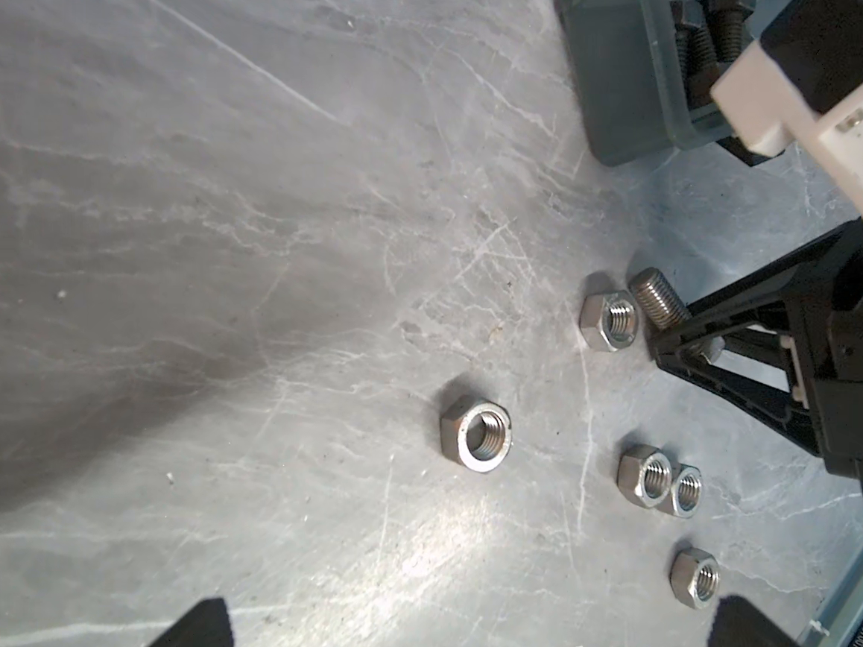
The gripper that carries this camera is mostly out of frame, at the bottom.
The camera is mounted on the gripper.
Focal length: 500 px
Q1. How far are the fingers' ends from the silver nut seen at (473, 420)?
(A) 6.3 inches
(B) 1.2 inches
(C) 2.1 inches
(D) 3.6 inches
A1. (D)

